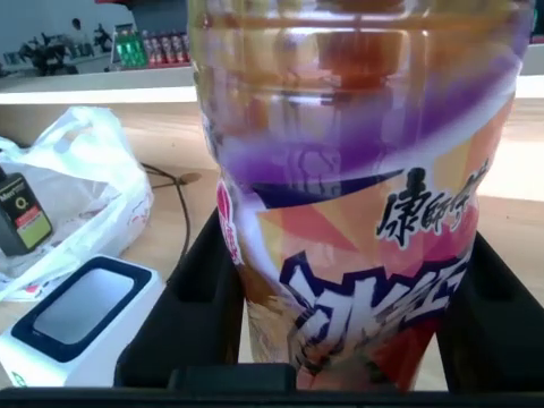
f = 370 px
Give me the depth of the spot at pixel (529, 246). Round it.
35 cm.

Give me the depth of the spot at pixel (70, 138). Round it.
50 cm.

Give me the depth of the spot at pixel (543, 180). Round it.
38 cm.

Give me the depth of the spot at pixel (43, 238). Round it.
59 cm.

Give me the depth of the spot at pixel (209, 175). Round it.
67 cm.

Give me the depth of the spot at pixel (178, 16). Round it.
225 cm.

